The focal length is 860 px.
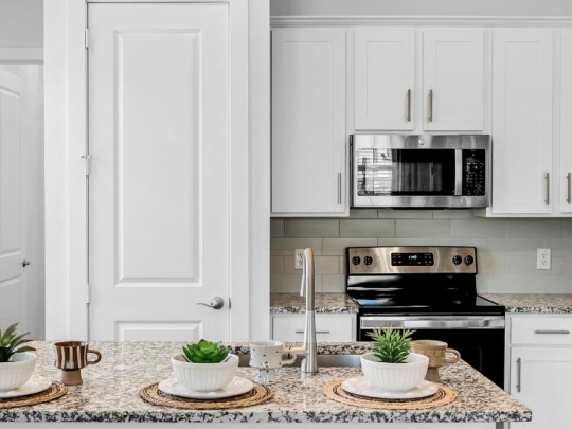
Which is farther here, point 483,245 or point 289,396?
point 483,245

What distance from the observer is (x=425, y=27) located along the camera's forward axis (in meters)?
3.91

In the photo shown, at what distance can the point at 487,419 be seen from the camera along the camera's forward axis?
1.93 meters

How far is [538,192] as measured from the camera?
13.1 feet

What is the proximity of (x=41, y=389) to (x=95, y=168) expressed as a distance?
1630 millimetres

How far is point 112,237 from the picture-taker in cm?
352

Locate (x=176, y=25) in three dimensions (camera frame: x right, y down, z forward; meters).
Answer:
(-0.45, -0.77, 3.48)

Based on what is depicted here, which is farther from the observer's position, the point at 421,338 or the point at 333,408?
the point at 421,338

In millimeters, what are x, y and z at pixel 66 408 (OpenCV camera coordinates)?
(-490, 430, 1889)

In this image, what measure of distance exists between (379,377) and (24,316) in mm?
4154

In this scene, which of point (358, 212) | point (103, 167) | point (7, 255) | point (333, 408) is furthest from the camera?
point (7, 255)

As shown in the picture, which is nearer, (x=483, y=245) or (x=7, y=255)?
(x=483, y=245)

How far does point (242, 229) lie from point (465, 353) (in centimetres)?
113

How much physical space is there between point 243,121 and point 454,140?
1.03 meters

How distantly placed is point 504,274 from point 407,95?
108cm

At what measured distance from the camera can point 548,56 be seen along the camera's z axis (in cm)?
396

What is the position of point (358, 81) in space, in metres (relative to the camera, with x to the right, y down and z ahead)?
(0.32, -0.60, 3.91)

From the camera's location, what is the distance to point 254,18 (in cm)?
353

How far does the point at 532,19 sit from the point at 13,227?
3280 mm

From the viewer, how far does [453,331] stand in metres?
3.76

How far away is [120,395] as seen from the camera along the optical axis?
6.63 feet

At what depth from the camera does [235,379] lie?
2.10 metres

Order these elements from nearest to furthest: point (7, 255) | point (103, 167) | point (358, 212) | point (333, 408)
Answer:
1. point (333, 408)
2. point (103, 167)
3. point (358, 212)
4. point (7, 255)
